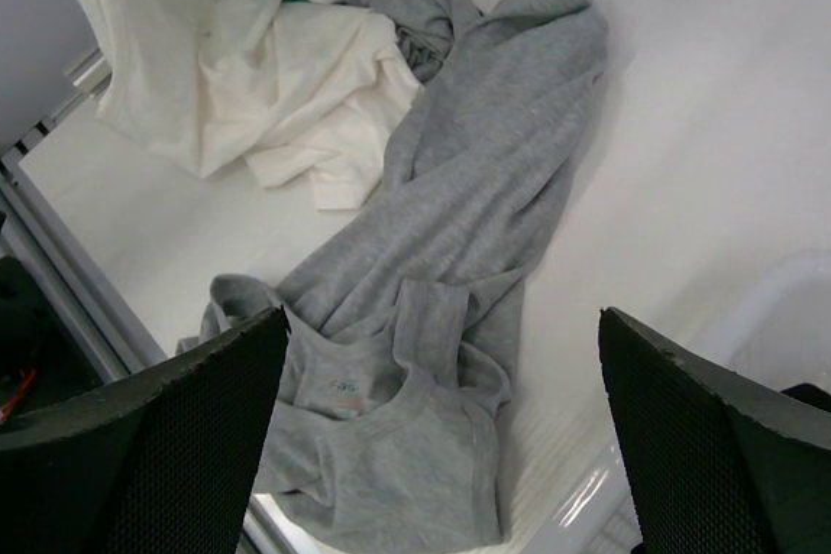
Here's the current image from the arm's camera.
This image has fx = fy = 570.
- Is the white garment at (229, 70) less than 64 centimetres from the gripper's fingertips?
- Yes
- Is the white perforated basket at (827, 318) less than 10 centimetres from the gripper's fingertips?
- No
